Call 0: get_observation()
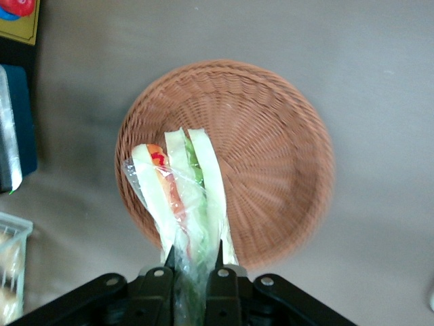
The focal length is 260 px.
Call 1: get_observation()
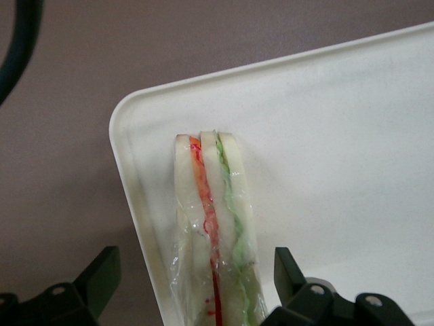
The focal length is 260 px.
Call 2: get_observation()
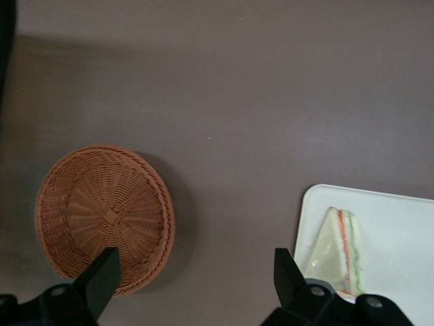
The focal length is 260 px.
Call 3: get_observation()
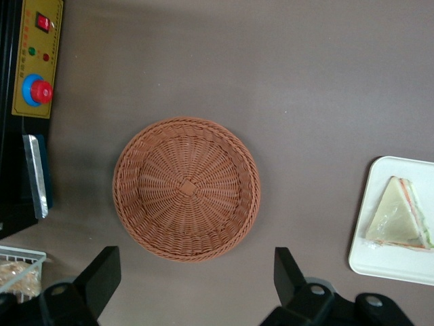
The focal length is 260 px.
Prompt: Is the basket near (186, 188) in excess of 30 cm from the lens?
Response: yes

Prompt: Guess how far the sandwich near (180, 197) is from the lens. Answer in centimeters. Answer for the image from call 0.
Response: 15 cm

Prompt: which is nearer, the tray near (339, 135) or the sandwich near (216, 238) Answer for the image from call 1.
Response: the sandwich

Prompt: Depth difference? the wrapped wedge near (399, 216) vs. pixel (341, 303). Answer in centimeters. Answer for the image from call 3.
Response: 41 cm

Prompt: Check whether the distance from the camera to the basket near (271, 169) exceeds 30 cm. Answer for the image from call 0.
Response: yes

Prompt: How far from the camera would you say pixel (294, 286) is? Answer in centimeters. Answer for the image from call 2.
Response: 11 cm

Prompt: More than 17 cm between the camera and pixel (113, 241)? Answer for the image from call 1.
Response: yes

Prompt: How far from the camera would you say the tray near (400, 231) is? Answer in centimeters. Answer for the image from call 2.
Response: 47 cm

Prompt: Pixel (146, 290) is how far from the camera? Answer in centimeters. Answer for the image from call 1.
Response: 25 cm

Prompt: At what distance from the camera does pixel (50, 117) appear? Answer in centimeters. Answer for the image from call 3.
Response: 56 cm

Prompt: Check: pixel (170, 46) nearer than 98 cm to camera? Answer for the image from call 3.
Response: yes

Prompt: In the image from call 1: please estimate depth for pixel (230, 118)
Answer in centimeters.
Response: 22 cm

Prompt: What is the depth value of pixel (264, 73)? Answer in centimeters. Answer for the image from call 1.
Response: 21 cm

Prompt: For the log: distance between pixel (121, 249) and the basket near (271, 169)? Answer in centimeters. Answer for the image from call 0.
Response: 30 cm

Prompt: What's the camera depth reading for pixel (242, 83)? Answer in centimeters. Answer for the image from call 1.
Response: 21 cm

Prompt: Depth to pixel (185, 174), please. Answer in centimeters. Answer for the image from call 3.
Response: 55 cm

